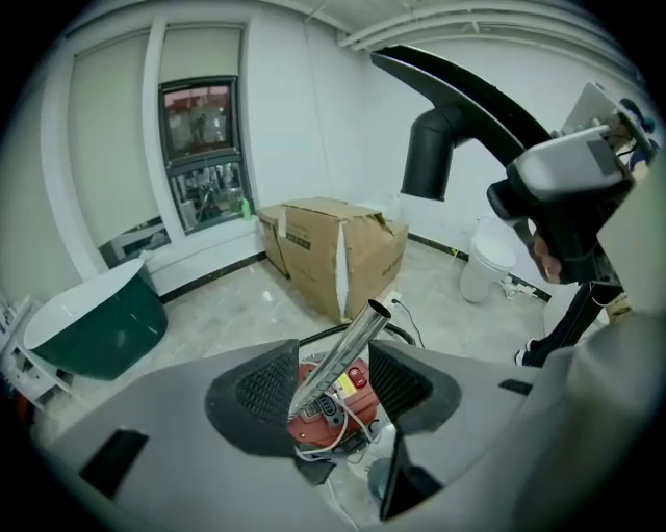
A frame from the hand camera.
Operator: Quick one: depth of the cardboard box at [333, 250]?
Robot: 654 mm
Operator: Quick one: depth of the spot at pixel [223, 284]?
Robot: 1271 mm
Operator: Quick one: depth of the chrome wand at [350, 342]?
Robot: 151 mm
